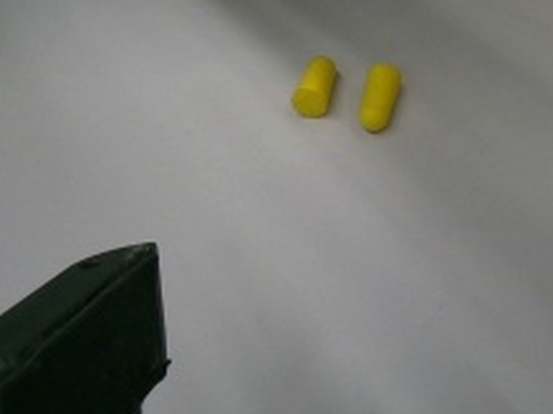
which is nearer, the surface at (534, 69) or the surface at (215, 18)
=> The surface at (534, 69).
From the viewpoint of this shot, is the surface at (16, 102) under 20 inches away?
=> Yes.
Estimate, in the real 3D scene, the distance from the surface at (475, 223) to the cylinders at pixel (380, 97).
=> 2.2 inches.
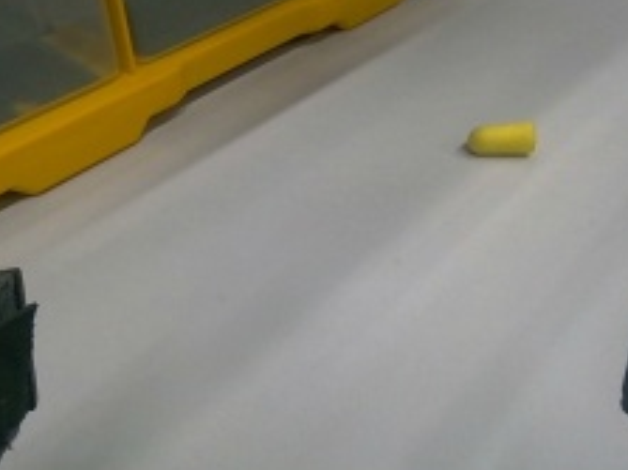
which is nearer, the surface at (159, 23) or the surface at (299, 240)
=> The surface at (299, 240).
From the viewpoint of this shot, is the surface at (184, 74) under 22 inches away?
=> Yes.
Estimate, in the real 3D scene, the distance from the surface at (299, 240) to the earplug at pixel (499, 139).
=> 3.6 inches.
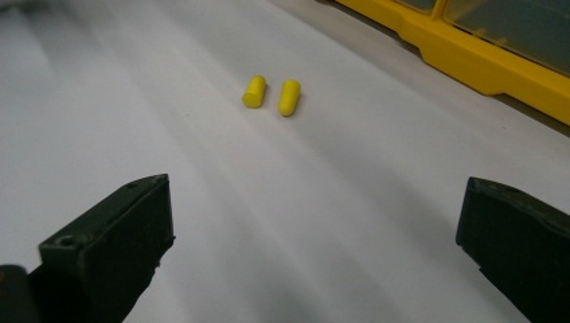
which is nearer, the earplugs at pixel (289, 98) or the surface at (131, 18)
=> The earplugs at pixel (289, 98).
From the viewpoint of this shot, is the surface at (346, 271) under 7 inches away?
=> Yes.
Estimate, in the real 3D scene, the distance from the surface at (543, 108) to the surface at (346, 271).
=> 6.0 inches.
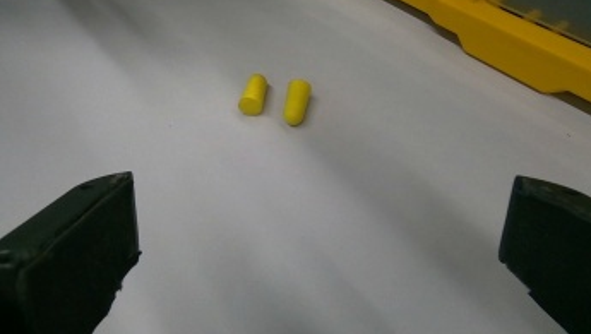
which is nearer, the surface at (113, 274) or the surface at (355, 240)
=> The surface at (113, 274).
From the viewpoint of this shot, is the earplugs at pixel (298, 103) under 3.2 inches away?
=> No.
Estimate, in the real 3D scene, the distance from the earplugs at pixel (298, 103) to the surface at (435, 211).
=> 3.3 inches.
